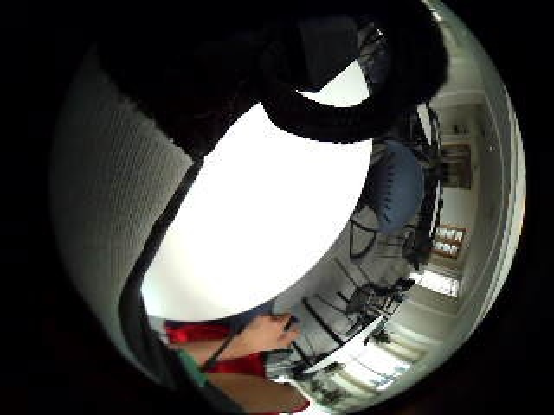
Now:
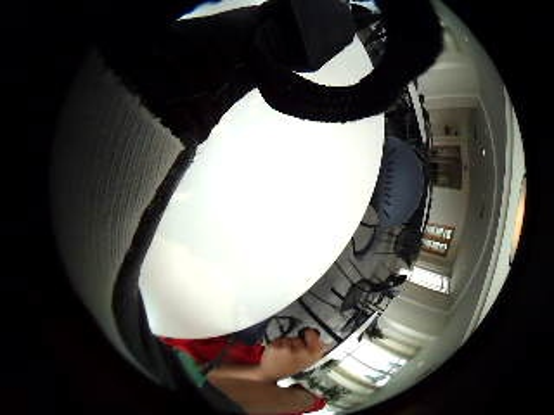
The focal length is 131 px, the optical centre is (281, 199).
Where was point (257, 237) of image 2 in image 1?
[237, 244]
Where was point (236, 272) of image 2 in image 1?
[223, 268]
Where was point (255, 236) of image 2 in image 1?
[236, 243]
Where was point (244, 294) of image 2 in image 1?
[230, 287]
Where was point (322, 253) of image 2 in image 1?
[298, 259]
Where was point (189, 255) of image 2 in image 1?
[190, 254]
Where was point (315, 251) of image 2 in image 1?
[290, 257]
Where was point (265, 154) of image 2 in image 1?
[241, 184]
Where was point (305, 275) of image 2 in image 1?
[282, 276]
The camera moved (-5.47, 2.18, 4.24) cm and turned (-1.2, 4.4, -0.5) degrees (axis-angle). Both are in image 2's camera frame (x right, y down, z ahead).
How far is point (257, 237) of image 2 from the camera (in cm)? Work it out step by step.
Same point in image 1: (237, 244)
Lens distortion: small
With the camera's turn undone = (237, 244) rotated by (1.2, -4.4, 0.5) degrees = (225, 242)
Disparity in x = 225 - 257 = -32 px
Pixels from centre = 225 - 281 = -56 px
Depth = (focal length * move right - pixels from centre * move ahead) / disparity = (131 * (-5.47) - (-56) * 4.24) / (-32) = (-716.57 - (-237.44)) / (-32) = -479.13 / (-32) = 15.0 cm
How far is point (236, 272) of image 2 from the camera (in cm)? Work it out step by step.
Same point in image 1: (223, 268)
Lens distortion: too large to triangulate
Estimated depth ~ 13.4 cm
